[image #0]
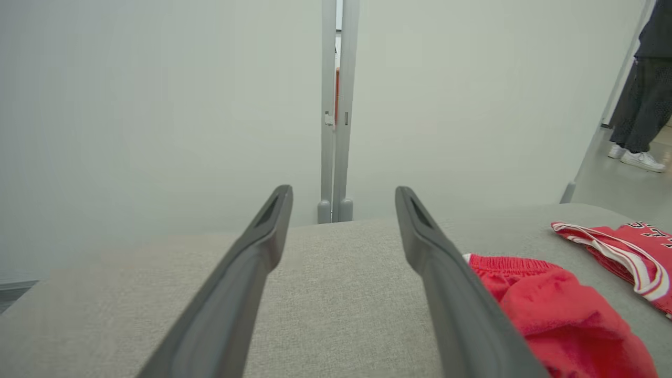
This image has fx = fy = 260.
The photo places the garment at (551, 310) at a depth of 7 inches.
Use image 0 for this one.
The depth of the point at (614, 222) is 19 inches.
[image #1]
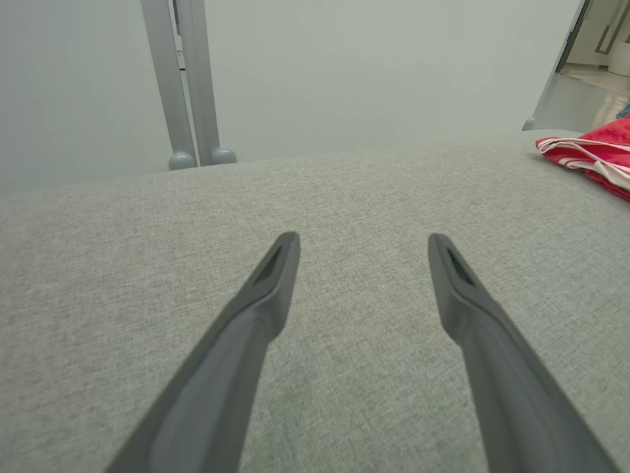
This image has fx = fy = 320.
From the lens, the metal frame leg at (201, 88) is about 21 inches away.
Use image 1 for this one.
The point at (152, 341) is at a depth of 5 inches.
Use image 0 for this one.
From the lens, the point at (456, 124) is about 30 inches away.
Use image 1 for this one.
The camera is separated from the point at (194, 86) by 21 inches.
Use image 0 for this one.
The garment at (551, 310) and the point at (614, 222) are 20 inches apart.
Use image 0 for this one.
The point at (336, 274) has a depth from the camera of 13 inches.
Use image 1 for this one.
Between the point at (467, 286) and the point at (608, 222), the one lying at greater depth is the point at (608, 222).
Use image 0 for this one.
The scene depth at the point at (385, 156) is 30 inches.
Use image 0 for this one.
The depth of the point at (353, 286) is 12 inches.
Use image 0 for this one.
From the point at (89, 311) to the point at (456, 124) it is 34 inches.
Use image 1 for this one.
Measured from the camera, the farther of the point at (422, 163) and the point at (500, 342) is the point at (422, 163).
